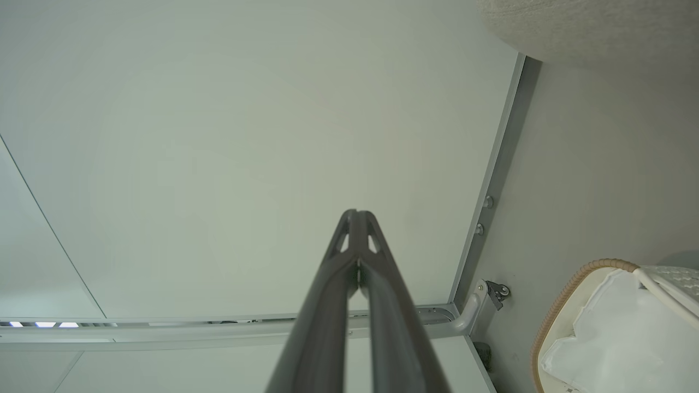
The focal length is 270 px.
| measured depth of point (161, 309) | 85 cm. |
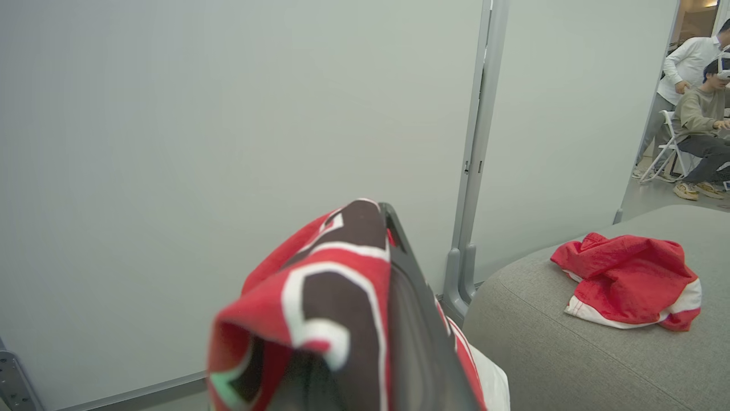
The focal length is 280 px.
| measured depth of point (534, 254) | 61 cm. |
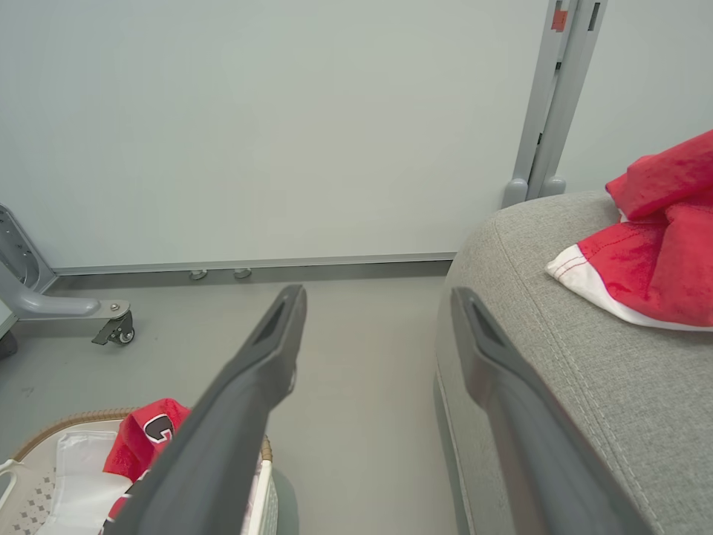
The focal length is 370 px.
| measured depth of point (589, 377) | 22 cm. |
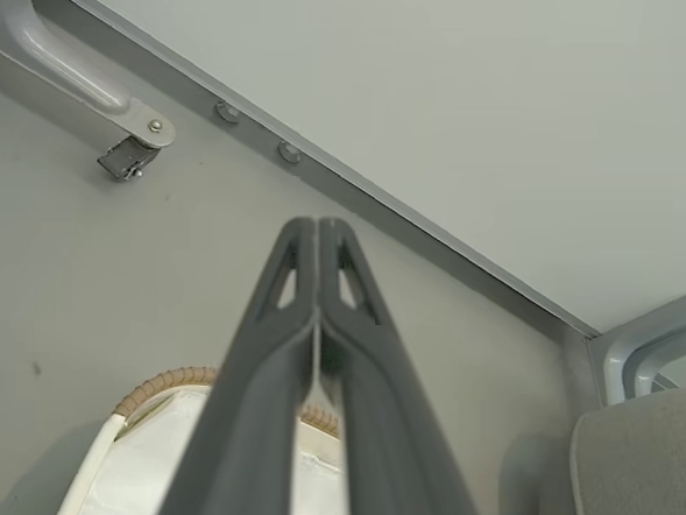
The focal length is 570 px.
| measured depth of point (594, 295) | 86 cm. |
